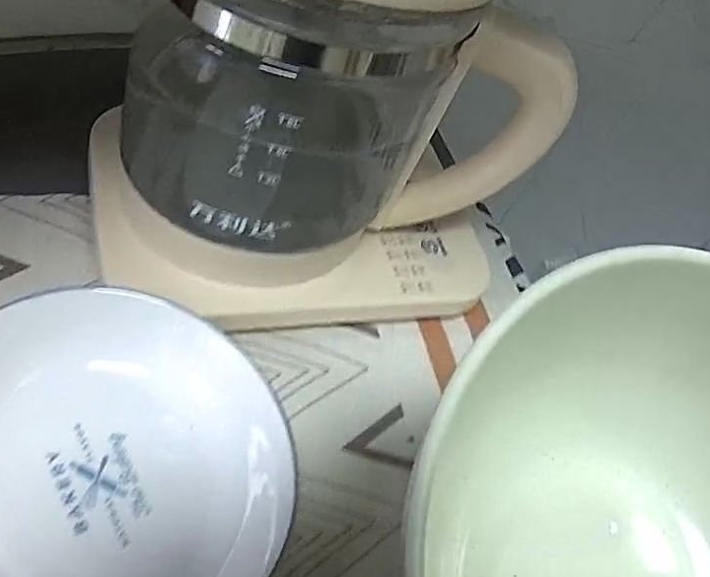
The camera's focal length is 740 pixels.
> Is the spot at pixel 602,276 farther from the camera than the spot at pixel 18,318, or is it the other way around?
The spot at pixel 18,318 is more distant.
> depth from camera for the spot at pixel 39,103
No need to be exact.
Its depth is about 41 centimeters.
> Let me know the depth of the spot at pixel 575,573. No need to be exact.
About 18 centimeters from the camera.
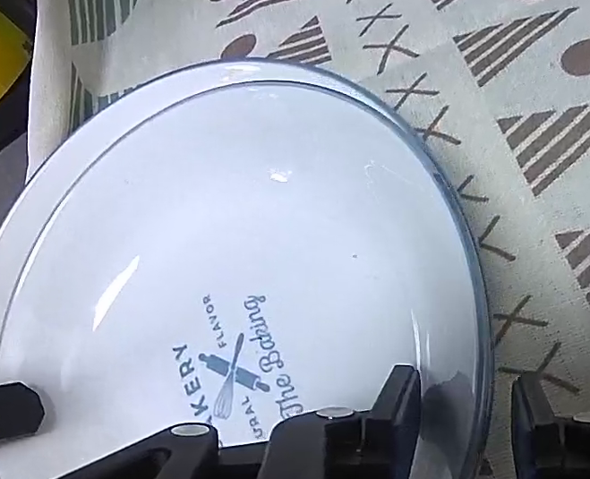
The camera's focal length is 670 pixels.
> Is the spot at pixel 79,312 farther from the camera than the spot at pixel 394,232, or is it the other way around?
The spot at pixel 79,312 is more distant.
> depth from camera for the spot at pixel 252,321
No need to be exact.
Its depth is about 19 centimeters.
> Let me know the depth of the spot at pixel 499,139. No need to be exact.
About 21 centimeters from the camera.
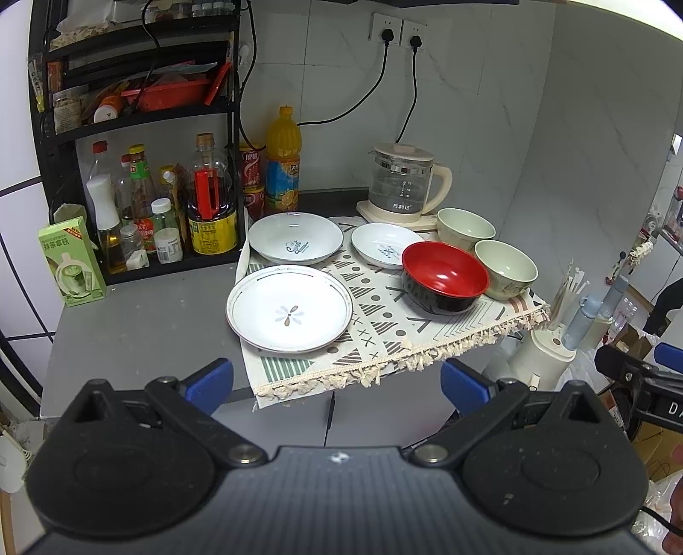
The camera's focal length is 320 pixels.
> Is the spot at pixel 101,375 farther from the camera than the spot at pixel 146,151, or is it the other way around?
The spot at pixel 146,151 is more distant.
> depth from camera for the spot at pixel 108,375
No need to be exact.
Its depth is about 37 centimeters.
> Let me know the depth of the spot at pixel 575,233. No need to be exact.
About 93 centimeters from the camera.
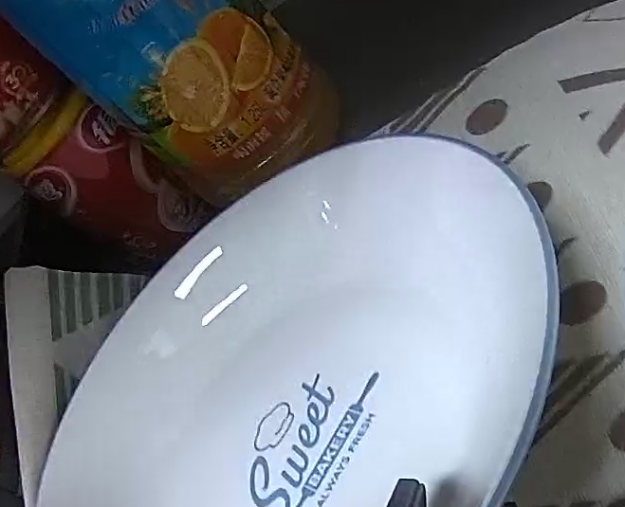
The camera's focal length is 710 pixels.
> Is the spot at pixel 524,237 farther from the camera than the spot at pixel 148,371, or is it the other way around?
The spot at pixel 148,371 is more distant.
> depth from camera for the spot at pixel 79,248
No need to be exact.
Its depth is about 33 centimeters.
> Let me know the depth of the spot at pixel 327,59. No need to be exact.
About 32 centimeters from the camera.
